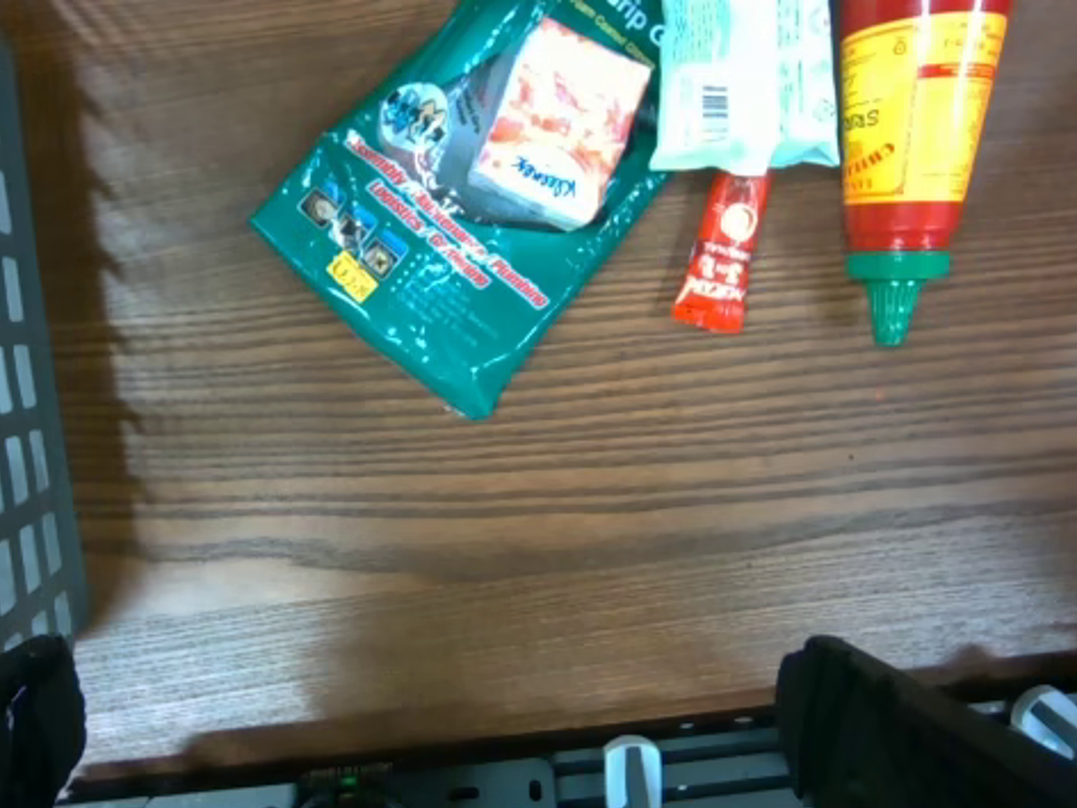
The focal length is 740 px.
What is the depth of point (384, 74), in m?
0.345
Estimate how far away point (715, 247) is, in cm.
34.3
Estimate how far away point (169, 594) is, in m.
0.371
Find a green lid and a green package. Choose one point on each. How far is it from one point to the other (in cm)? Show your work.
Green lid: pixel (891, 272), depth ≈ 32.3 cm
Green package: pixel (450, 215), depth ≈ 32.8 cm
Offset across the image ≈ 19.5 cm
Depth offset = 32.8 - 32.3 = 0.5 cm
Total distance = √(offset across the image² + depth offset²) = √(19.5² + 0.5²) = 19.5 cm
